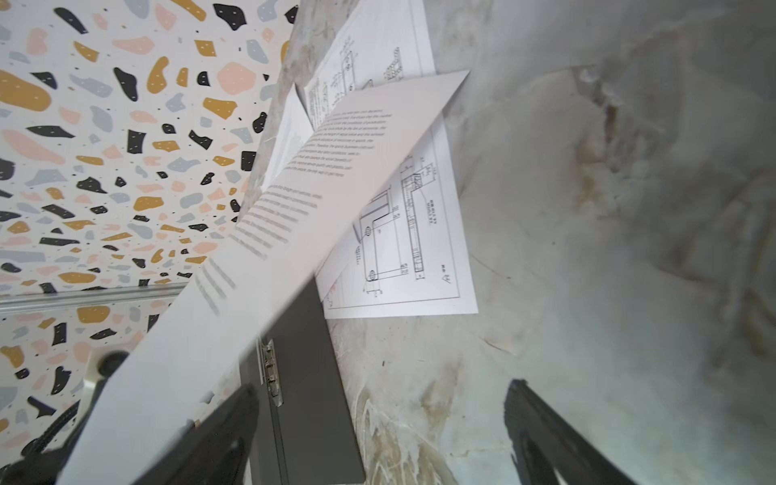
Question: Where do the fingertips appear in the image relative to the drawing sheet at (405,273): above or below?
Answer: In the image, the fingertips are below the drawing sheet at (405,273).

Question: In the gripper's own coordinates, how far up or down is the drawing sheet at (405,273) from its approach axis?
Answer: Go 1.4 in down.

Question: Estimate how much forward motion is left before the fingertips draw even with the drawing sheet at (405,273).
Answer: Around 5.0 in to go.

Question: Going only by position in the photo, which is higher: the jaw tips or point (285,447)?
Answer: In the photo, the jaw tips appear higher than point (285,447).

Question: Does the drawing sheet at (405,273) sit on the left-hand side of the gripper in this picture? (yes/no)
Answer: No

